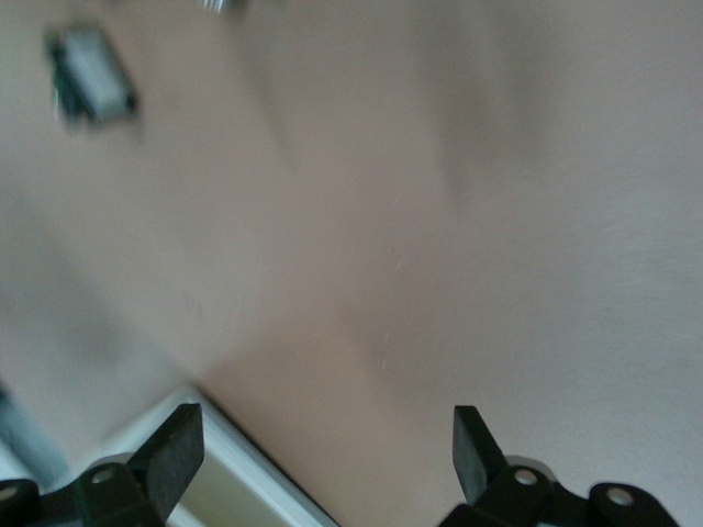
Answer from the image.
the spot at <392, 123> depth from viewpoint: 8.5 in.
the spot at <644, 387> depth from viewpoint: 9.2 in.
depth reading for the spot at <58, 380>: 22.3 in.
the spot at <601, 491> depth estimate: 3.8 in.
